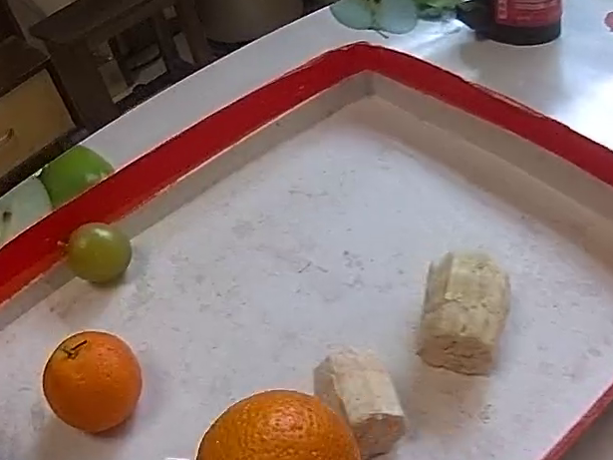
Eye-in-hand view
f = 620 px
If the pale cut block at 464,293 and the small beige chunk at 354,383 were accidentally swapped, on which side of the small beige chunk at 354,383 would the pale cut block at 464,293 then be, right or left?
Left

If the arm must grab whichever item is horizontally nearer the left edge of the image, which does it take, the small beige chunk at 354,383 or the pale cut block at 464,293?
The small beige chunk

